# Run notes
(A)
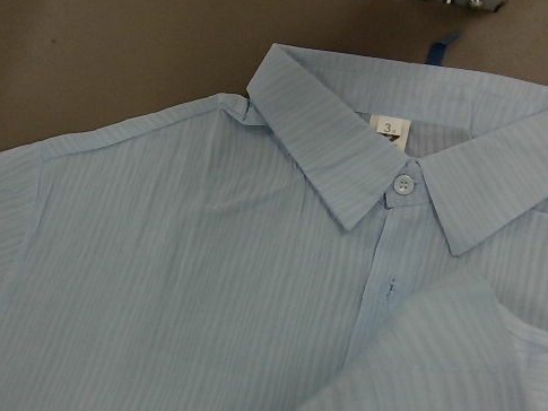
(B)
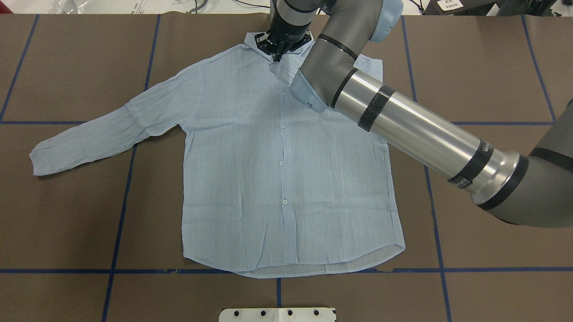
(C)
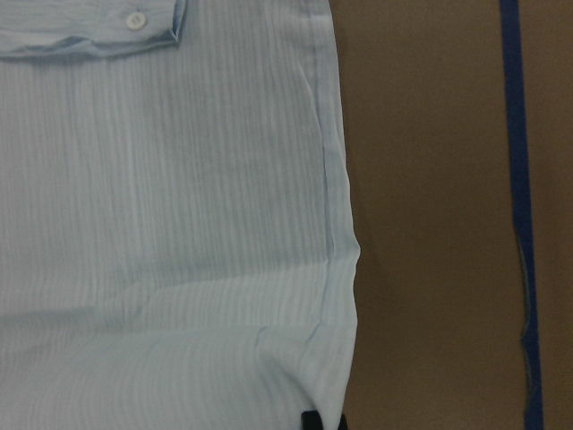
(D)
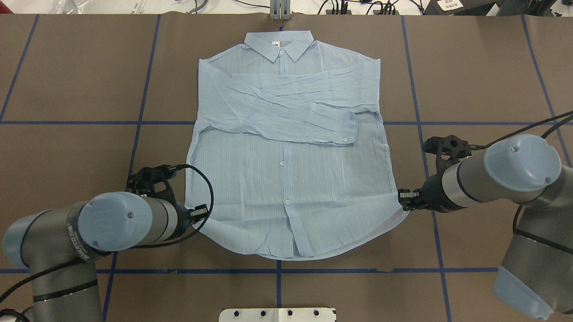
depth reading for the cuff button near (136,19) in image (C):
10.2 inches
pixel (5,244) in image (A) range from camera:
14.2 inches
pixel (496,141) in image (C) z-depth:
9.0 inches
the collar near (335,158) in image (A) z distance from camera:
13.5 inches
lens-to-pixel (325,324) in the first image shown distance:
12.6 inches
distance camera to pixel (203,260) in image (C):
9.9 inches
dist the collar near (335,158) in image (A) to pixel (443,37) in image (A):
4.3 inches
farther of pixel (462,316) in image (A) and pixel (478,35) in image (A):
Pixel (478,35) in image (A)
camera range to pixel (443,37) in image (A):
14.0 inches
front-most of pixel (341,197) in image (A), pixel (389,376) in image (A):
Pixel (389,376) in image (A)
